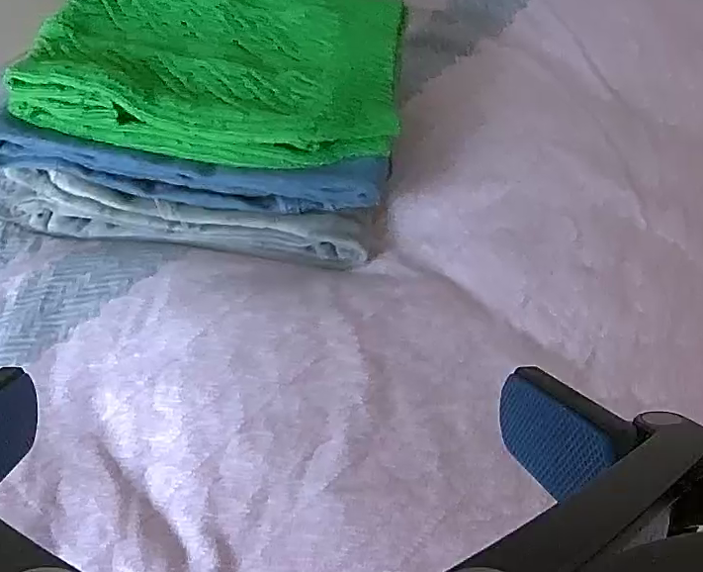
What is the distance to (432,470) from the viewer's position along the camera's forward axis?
44.8 cm

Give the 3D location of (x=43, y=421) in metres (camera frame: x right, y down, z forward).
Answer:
(-0.192, 0.090, 0.424)

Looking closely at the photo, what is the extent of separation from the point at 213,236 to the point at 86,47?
16.5 cm

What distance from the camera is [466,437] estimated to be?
461 millimetres

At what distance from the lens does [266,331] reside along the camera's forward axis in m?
0.486

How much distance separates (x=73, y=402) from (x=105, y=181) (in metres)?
0.156

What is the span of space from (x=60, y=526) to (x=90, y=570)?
0.033 meters

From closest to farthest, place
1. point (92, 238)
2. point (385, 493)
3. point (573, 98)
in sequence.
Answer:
point (385, 493)
point (92, 238)
point (573, 98)

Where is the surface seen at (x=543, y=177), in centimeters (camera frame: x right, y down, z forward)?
(16.0, -8.6, 58.1)

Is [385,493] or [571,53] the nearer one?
[385,493]

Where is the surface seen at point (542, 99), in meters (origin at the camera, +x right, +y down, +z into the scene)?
(0.177, -0.165, 0.629)

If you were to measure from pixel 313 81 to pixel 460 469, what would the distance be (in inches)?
10.88

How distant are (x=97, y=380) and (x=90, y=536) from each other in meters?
0.104

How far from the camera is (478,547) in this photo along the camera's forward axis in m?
0.420

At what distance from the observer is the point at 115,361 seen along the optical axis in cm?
45.6

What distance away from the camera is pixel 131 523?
0.408 m

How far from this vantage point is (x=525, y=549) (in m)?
0.068

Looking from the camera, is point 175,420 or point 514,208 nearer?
point 175,420

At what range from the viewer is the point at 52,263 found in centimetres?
49.5

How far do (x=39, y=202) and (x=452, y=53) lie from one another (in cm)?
39.8

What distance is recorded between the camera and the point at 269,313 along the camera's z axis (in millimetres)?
494

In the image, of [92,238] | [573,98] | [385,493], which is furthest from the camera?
[573,98]

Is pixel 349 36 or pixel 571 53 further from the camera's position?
pixel 571 53
